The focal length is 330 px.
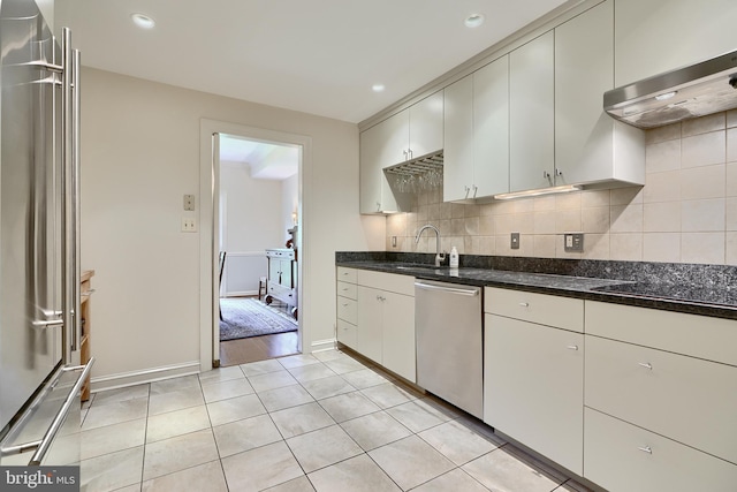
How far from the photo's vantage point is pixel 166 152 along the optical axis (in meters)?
2.65

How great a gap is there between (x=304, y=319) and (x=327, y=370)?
23.2 inches

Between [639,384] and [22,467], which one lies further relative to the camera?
[639,384]

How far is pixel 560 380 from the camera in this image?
1496mm

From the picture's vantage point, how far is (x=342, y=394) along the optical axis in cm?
239

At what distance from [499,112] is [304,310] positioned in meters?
2.34

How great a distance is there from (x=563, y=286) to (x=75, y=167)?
1910 mm

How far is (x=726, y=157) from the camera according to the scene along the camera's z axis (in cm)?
146

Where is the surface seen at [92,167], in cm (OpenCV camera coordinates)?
(-198, -56, 240)

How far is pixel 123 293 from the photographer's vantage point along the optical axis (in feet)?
8.22

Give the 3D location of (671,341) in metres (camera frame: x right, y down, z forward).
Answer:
(1.06, 0.33, 1.17)

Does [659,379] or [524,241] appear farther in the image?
[524,241]

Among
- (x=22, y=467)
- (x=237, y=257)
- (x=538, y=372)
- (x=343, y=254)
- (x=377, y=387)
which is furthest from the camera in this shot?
(x=237, y=257)

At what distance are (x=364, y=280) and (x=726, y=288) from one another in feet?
7.21

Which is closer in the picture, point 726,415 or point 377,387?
point 726,415

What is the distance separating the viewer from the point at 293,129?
10.5ft

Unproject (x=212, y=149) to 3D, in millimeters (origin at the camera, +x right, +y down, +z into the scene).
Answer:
(-1313, -814, 2814)

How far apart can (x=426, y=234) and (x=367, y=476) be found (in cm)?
208

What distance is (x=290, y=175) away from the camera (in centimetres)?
666

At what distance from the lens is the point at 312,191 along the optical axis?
3.25 m

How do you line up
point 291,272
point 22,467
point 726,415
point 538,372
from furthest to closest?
1. point 291,272
2. point 538,372
3. point 726,415
4. point 22,467

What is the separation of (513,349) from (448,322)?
446 mm

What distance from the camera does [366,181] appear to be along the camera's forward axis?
342 centimetres
